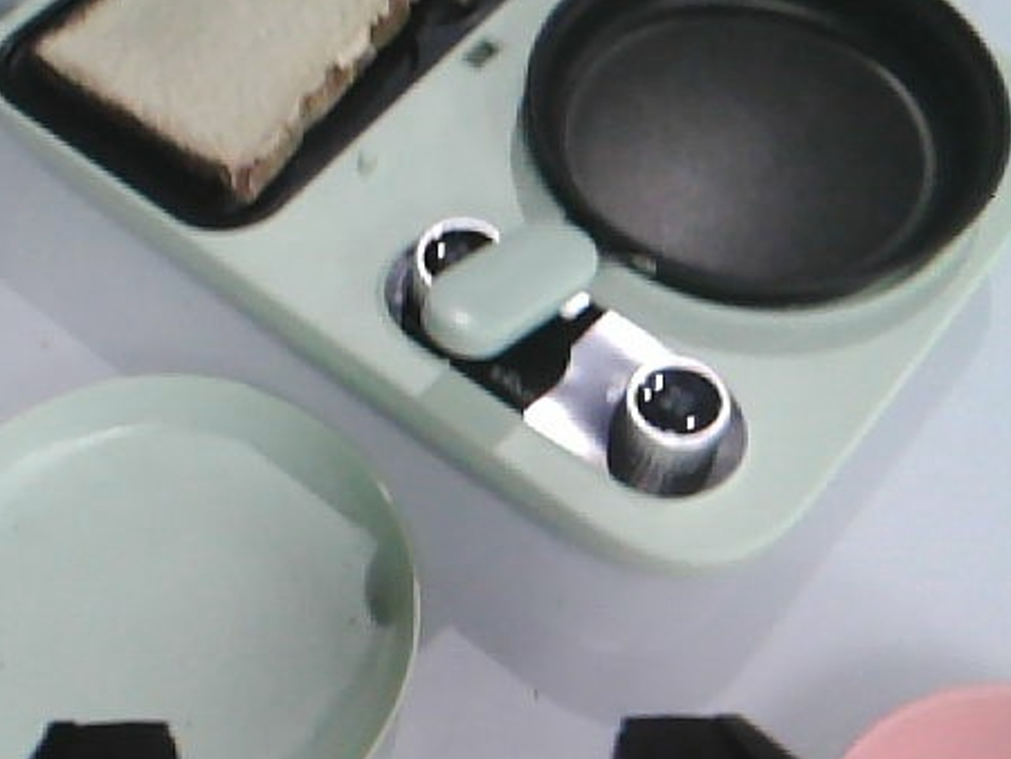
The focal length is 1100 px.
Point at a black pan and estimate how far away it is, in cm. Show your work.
Location: (769, 147)
Edges: (531, 147), (1007, 147)
Span in the image = 1007 − 531 = 476 px
Actual span ≈ 15.9 cm
Distance from the camera = focal length × actual span ÷ span in the image = 1100 × 15.9 ÷ 476 = 36.7 cm
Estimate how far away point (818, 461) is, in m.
0.352
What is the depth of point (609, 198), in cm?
39.4
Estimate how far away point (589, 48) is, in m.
0.417
